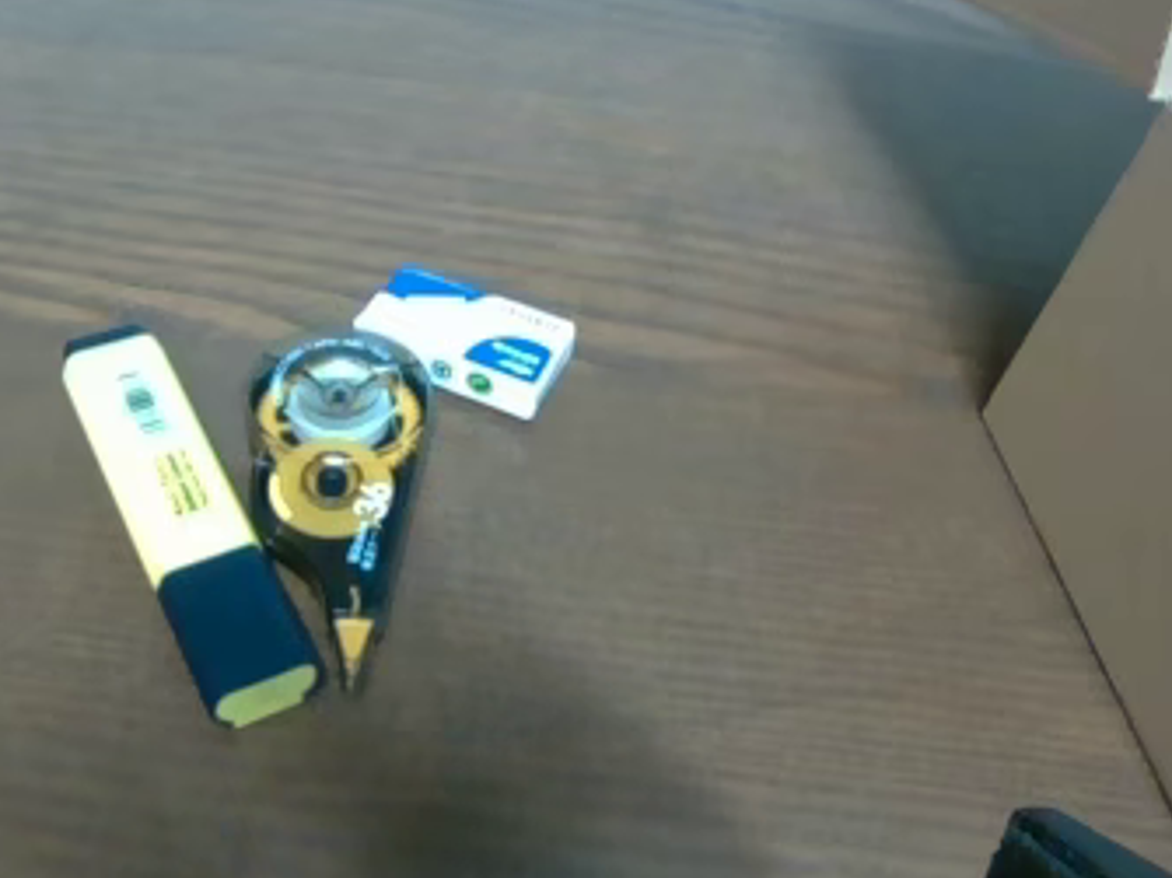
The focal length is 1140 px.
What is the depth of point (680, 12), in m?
0.460
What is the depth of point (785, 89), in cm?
42.6
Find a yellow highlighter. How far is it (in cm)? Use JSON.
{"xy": [246, 645], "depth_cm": 23.5}
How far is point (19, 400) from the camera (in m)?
0.294
